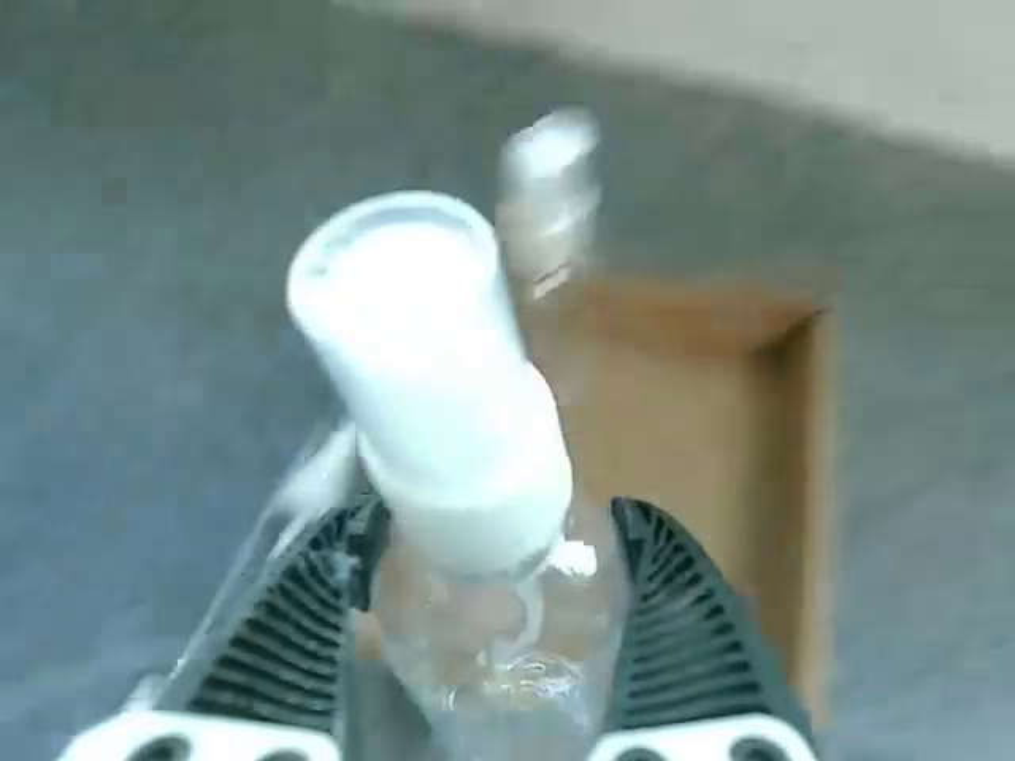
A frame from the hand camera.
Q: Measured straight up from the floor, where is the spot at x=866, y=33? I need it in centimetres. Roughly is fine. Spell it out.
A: Five centimetres.
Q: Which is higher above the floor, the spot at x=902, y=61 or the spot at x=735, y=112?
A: The spot at x=902, y=61.
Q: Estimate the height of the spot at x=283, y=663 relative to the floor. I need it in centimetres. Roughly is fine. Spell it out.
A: Twenty centimetres.
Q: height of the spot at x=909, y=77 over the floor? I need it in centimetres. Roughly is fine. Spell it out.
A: Three centimetres.
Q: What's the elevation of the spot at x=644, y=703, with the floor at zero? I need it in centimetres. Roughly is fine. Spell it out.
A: Twenty centimetres.
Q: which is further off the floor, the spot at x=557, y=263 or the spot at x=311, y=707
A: The spot at x=311, y=707.
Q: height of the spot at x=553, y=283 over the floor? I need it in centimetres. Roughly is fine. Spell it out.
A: Nine centimetres.
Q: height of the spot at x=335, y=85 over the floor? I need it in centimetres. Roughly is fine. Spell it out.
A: Zero centimetres.
